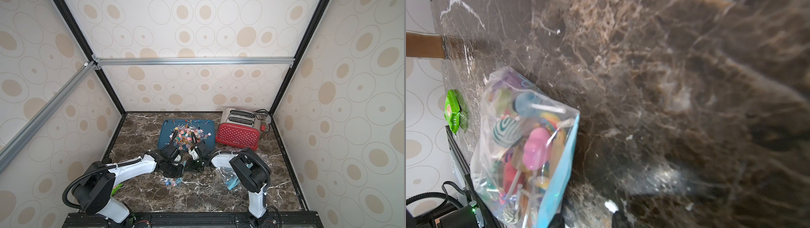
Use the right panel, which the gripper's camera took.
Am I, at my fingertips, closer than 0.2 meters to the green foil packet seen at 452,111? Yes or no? no
